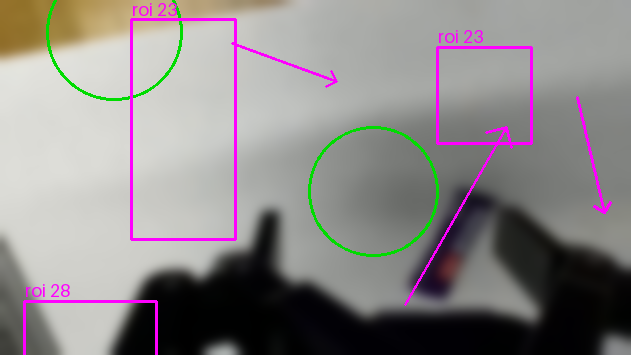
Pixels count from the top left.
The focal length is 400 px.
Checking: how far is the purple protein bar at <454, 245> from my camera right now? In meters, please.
0.444
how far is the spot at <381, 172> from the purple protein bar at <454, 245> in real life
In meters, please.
0.116
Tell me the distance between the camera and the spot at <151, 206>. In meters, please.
0.441
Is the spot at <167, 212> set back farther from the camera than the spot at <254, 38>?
yes
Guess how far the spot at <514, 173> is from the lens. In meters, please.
0.435
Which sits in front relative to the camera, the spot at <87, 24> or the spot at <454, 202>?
spot at <454, 202>
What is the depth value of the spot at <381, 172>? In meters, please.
0.432
